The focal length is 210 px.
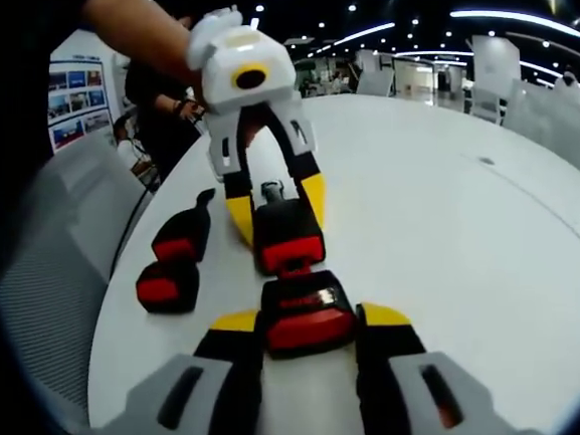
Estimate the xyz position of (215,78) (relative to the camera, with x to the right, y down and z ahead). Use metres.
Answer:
(-0.054, -0.098, 0.121)

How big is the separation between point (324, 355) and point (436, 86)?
642.2cm

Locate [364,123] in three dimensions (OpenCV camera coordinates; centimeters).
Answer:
(20.7, -26.7, 53.0)

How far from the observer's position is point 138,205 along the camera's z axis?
0.322m

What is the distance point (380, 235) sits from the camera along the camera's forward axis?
0.178 meters

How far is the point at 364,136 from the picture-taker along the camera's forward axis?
426 millimetres

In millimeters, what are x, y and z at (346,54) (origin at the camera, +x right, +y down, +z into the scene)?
(1547, -4695, 4629)

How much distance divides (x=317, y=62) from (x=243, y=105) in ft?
21.581

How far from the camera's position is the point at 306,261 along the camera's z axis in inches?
6.06

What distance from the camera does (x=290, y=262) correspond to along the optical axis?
154 millimetres

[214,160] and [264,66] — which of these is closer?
[264,66]

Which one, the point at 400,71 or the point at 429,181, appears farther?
the point at 400,71

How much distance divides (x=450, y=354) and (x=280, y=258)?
0.446 feet

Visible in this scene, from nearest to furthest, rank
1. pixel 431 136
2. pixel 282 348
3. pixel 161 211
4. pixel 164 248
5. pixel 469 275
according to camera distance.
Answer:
pixel 282 348 → pixel 469 275 → pixel 164 248 → pixel 161 211 → pixel 431 136

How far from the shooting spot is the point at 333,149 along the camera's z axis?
382mm

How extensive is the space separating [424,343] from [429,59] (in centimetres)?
664.6

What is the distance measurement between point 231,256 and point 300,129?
5.14 inches

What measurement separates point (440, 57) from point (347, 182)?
21.159 feet

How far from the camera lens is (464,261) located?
0.129 m

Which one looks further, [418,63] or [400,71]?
[400,71]

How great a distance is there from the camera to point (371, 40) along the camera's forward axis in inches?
161.30

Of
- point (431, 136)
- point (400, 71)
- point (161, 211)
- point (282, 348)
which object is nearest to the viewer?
point (282, 348)

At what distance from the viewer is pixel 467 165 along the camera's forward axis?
260 mm
